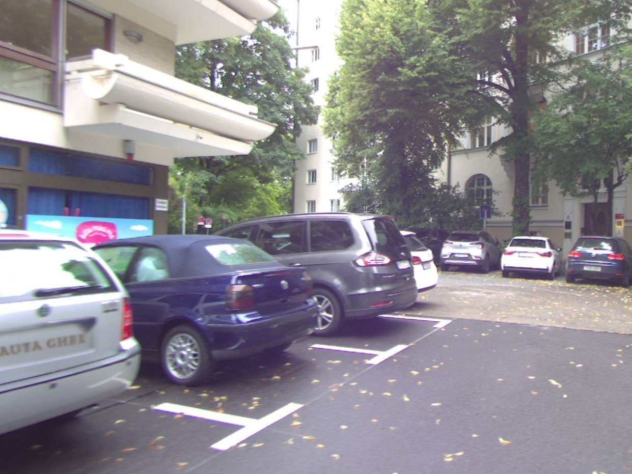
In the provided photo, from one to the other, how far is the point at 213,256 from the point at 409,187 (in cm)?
2568

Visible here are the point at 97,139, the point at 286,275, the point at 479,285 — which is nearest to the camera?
the point at 286,275

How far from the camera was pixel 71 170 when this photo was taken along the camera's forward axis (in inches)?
399

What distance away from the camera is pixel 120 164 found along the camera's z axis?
11050mm

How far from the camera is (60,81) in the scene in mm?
9593

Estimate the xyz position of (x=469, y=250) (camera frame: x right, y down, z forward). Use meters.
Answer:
(5.67, 0.49, 18.00)

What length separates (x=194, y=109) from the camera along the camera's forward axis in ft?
33.1

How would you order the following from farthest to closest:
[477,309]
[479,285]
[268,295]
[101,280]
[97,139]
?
[479,285] → [97,139] → [477,309] → [268,295] → [101,280]

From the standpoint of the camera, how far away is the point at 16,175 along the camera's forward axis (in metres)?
9.20

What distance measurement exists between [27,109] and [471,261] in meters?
14.4

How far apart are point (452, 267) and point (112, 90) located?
13.6m

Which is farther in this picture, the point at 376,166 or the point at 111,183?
the point at 376,166

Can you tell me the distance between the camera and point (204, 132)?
10.7m

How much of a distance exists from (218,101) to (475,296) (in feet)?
22.8

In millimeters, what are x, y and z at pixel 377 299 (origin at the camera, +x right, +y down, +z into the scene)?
(868, 838, 6971)

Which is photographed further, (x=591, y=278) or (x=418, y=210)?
(x=418, y=210)

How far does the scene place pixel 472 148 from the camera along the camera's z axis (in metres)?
31.5

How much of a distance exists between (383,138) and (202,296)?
1990cm

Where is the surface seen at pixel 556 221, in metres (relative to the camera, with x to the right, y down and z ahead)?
(13.20, -0.79, 26.07)

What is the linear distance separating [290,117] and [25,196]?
36.6 m

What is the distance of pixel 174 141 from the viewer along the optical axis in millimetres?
11082

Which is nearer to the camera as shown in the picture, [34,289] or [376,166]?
[34,289]

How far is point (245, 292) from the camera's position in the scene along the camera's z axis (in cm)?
499
